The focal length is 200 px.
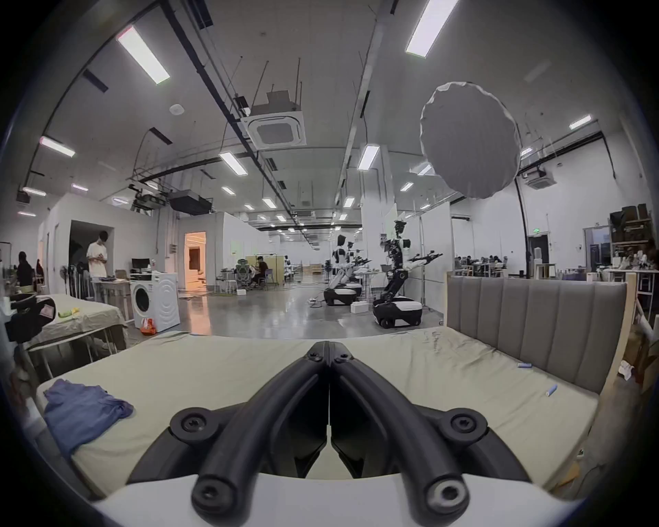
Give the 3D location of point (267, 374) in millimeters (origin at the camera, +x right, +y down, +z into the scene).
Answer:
(-258, 460, 707)

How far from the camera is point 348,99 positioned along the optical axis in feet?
12.798

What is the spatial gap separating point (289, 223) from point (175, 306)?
665.1cm

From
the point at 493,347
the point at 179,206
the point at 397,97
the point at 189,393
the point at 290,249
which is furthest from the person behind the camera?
the point at 290,249

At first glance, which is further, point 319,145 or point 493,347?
point 319,145

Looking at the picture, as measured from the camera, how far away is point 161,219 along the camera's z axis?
575.2 cm

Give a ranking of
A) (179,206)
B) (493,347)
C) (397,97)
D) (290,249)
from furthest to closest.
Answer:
(290,249), (179,206), (397,97), (493,347)

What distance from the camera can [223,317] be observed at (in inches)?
130.32

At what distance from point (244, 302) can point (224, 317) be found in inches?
61.72

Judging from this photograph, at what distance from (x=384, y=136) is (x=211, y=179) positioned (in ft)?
24.033

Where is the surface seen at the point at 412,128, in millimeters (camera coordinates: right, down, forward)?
(2606, -4236, 4795)

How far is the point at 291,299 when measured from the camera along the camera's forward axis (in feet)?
17.059

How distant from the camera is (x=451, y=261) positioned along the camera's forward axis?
2456 millimetres

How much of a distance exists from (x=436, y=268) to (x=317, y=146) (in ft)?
18.811

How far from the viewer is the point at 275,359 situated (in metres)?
0.851

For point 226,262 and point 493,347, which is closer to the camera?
point 493,347

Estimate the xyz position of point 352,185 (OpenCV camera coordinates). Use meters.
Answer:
(0.931, -3.171, 7.493)

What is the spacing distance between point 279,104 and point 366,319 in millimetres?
3915

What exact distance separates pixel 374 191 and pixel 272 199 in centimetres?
443.2

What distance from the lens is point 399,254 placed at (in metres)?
2.614

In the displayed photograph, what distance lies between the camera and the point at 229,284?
6.145m

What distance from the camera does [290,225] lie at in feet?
26.452

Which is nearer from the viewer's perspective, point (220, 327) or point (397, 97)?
point (220, 327)
